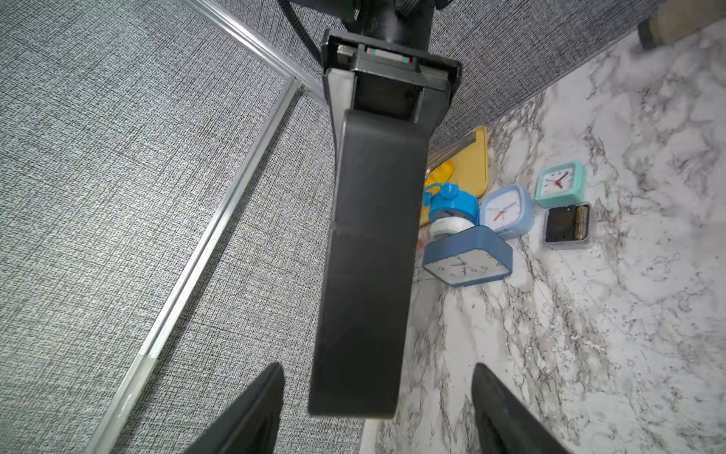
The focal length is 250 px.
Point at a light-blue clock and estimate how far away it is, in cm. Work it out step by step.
Location: (560, 185)
Opposite edges: (557, 165), (562, 206)
Size in pixels = √((562 - 557)² + (206 - 165)²) = 41 px
Actual size ≈ 7.0 cm
Distance = focal length × actual size / size in pixels = 250 × 7.0 / 41 = 42.7 cm
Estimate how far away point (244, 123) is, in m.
0.646
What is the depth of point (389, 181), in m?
0.126
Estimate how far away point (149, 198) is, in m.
0.504
